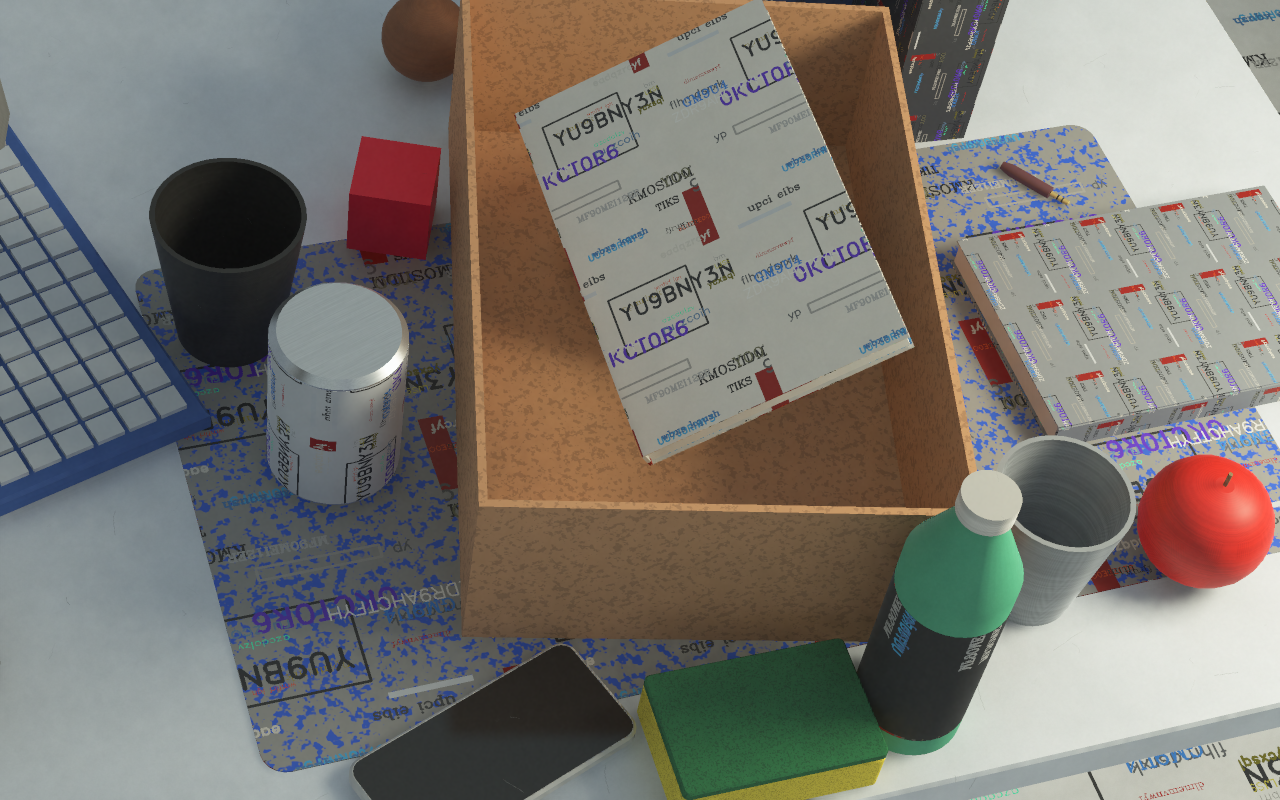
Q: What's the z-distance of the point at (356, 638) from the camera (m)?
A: 1.29 m
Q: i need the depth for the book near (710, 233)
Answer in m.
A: 1.31 m
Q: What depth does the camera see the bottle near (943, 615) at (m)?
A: 1.19 m
